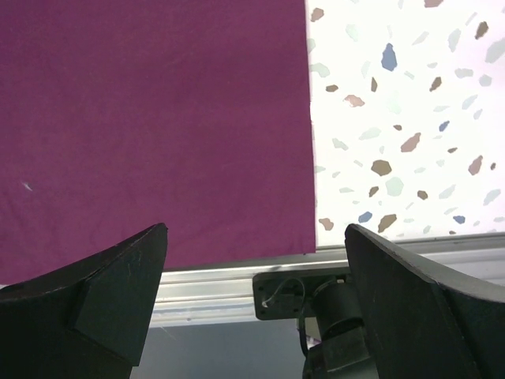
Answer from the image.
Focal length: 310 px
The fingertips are one hundred fifty-one millimetres off the table.
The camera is two hundred seventy-four millimetres above the table.
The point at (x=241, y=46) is zero millimetres above the table.
